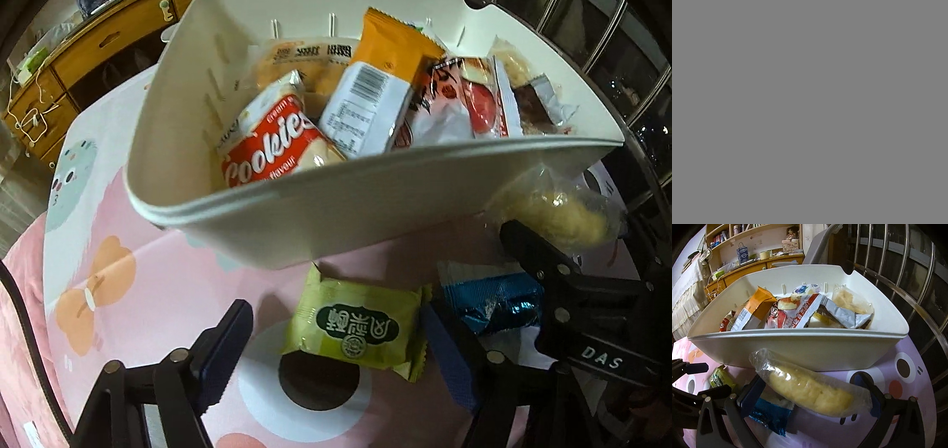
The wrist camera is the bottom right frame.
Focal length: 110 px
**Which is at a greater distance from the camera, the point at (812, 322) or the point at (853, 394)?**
the point at (812, 322)

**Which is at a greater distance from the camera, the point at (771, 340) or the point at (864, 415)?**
the point at (864, 415)

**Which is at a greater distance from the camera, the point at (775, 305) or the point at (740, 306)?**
the point at (740, 306)

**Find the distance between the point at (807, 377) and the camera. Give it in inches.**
3.1 inches

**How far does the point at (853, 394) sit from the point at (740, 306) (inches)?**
9.9 inches

